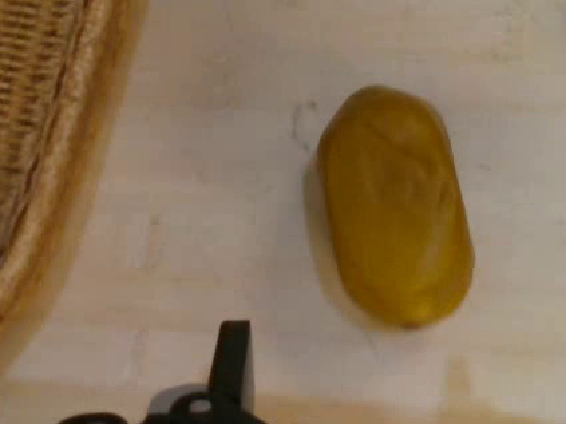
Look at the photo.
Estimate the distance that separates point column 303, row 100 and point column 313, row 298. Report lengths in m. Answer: 0.087
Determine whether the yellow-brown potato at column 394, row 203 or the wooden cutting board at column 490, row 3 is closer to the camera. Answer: yellow-brown potato
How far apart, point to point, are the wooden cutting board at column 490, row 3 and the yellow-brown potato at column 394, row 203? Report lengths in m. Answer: 0.123
